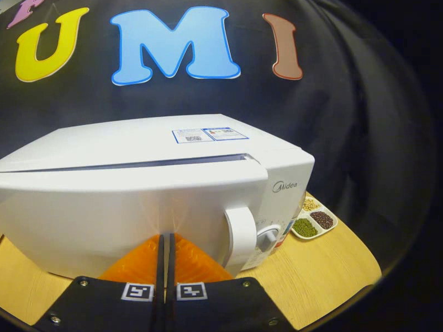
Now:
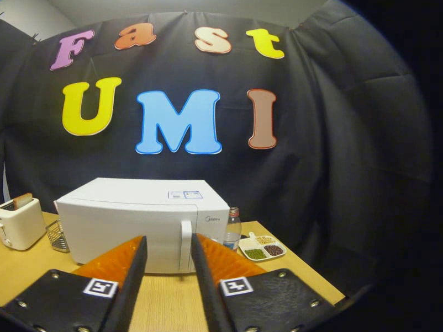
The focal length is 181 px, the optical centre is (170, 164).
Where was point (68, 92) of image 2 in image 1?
[23, 40]
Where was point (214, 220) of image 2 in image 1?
[287, 189]
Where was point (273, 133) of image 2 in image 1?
[298, 64]
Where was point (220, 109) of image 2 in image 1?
[231, 27]
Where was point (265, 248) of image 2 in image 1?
[313, 217]
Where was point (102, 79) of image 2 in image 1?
[64, 14]
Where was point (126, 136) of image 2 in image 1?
[98, 68]
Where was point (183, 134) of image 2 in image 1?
[182, 54]
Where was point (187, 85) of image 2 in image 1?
[181, 3]
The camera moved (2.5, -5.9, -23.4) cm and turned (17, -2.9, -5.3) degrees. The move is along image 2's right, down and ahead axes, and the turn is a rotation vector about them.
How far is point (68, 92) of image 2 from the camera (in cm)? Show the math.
In image 1: (23, 40)
Lens distortion: too large to triangulate
Depth ≈ 72.7 cm
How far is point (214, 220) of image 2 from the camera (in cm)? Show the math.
In image 1: (287, 189)
Lens distortion: too large to triangulate
Depth ≈ 35.7 cm
